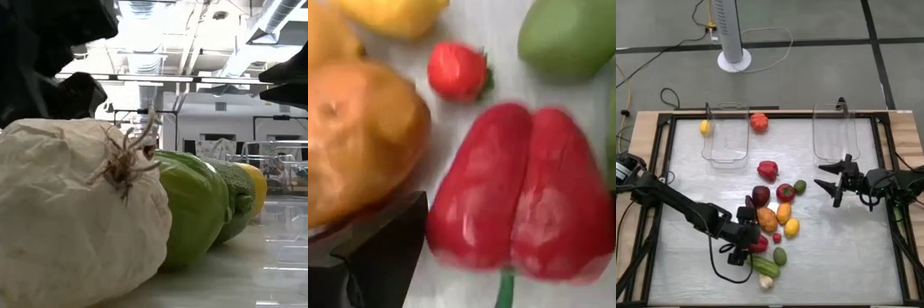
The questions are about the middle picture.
Query: Can you tell whether the tiny strawberry near (458, 70) is broader than 4.8 centimetres? Answer yes or no.
Result: no
Query: Distance from the tiny strawberry near (458, 70) to the red pepper near (525, 197)? Roughly is fine. Spell it out.
Result: eight centimetres
Query: Figure out whether the tiny strawberry near (458, 70) or the red pepper near (525, 197) is nearer the camera.
Result: the red pepper
